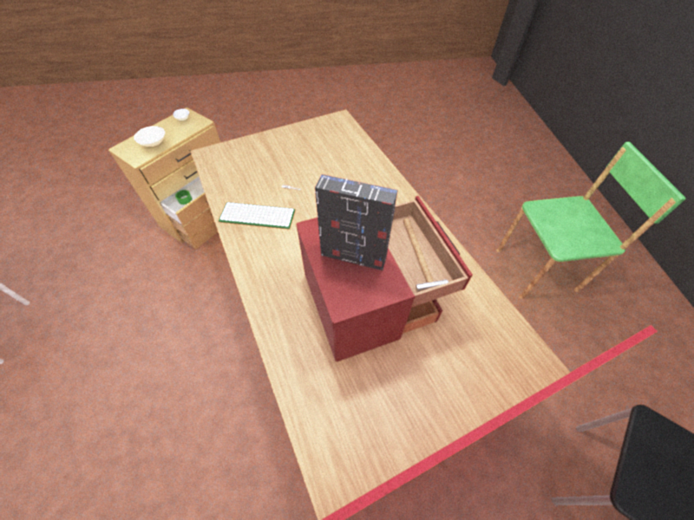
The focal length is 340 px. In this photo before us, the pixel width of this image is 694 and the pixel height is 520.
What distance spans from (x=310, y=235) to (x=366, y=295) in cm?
30.4

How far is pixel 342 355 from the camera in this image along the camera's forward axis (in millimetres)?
1256

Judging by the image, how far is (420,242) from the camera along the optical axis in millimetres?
1329

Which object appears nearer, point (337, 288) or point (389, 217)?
point (389, 217)

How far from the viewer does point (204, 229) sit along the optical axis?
238.3 cm

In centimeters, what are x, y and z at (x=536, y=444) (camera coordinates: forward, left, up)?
(173.2, -95.4, -92.8)

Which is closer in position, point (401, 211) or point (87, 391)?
point (401, 211)

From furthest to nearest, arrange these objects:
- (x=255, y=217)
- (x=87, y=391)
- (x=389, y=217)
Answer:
(x=87, y=391) → (x=255, y=217) → (x=389, y=217)

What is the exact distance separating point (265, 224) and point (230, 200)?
276mm

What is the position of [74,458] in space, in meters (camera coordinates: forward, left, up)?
(1.685, 1.336, -0.975)

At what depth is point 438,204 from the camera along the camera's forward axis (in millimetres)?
2705

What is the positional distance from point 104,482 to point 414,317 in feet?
5.439

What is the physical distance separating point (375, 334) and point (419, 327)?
0.786 feet

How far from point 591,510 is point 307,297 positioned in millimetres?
1627

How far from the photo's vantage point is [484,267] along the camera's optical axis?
2.357 m

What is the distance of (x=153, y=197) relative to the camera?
2095 millimetres

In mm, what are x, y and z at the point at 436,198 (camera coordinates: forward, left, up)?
(2744, -716, 495)

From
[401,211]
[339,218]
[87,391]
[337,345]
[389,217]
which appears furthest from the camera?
[87,391]

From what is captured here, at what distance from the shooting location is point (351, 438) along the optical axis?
1.141 metres

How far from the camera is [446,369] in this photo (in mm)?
1276

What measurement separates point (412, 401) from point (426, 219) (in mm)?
659

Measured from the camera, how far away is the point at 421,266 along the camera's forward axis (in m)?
1.244
